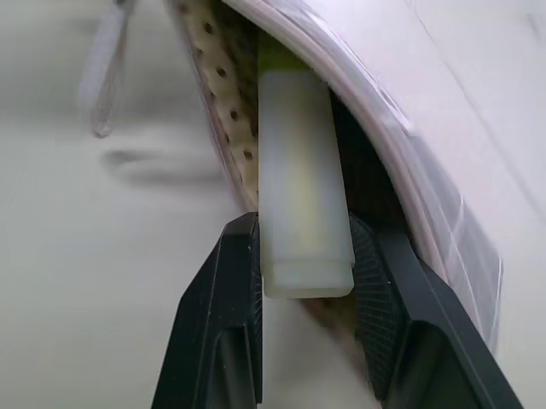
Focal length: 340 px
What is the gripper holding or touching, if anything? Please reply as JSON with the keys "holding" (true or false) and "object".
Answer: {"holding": true, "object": "whitish translucent cylinder with a yellow-green end"}
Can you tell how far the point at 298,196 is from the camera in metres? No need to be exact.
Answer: 0.09 m.
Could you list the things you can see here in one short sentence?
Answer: I can see two black gripper fingers, a whitish translucent cylinder with a yellow-green end, an open pouch with a dotted lining and clear edging, a small loop, and a white surface.
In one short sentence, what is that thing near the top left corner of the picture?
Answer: It's a small, pale loop that looks like a strap or zipper pull.
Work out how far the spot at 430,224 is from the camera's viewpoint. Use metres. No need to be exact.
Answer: 0.08 m.
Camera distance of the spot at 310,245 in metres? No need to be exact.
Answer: 0.08 m.
